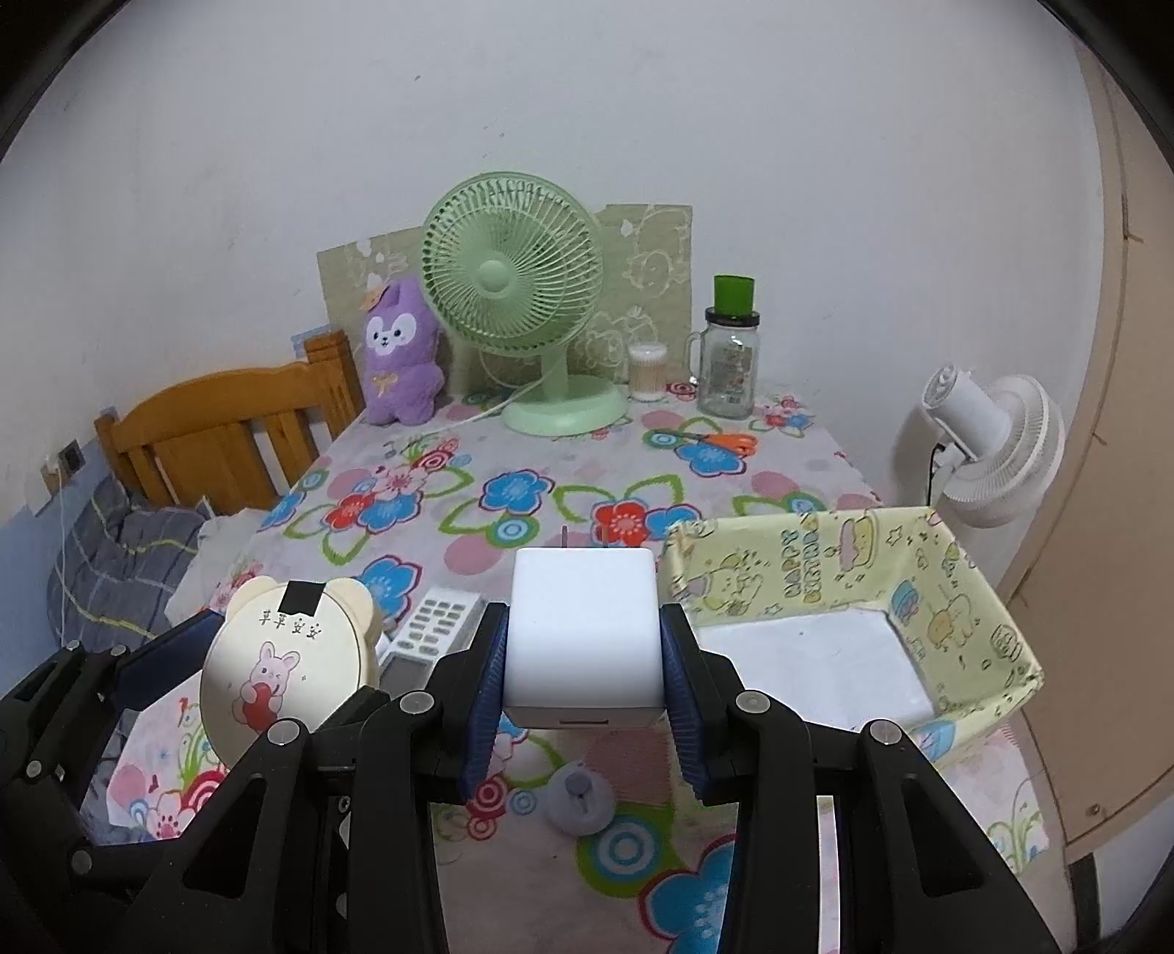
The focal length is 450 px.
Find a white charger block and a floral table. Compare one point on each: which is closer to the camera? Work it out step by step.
White charger block: pixel (584, 632), depth ≈ 10.7 cm
Floral table: pixel (514, 867), depth ≈ 18.0 cm
Comparison: 10.7 < 18.0
Closer to the camera: white charger block
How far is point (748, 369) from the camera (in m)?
0.532
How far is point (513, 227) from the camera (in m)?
0.383
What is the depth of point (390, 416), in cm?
62.7
